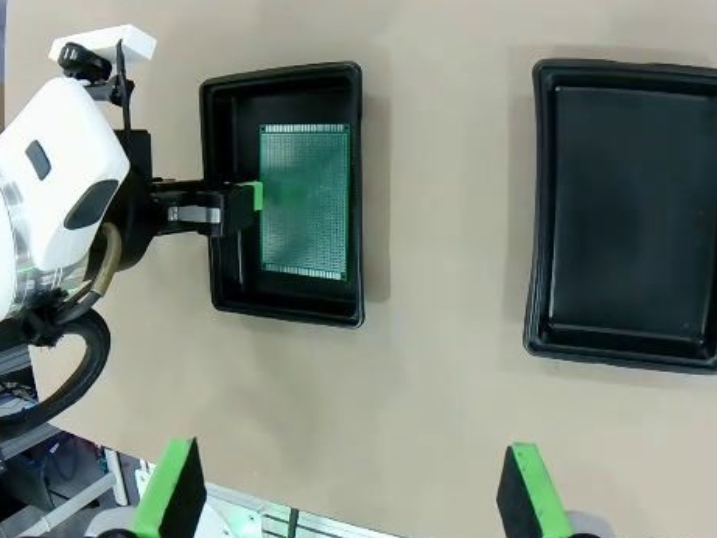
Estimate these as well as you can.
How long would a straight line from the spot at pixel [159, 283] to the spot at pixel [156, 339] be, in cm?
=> 6.0 cm
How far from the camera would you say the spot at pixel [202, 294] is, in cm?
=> 49.4 cm
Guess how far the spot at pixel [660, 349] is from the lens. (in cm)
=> 32.9 cm
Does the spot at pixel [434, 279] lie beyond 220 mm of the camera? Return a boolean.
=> true
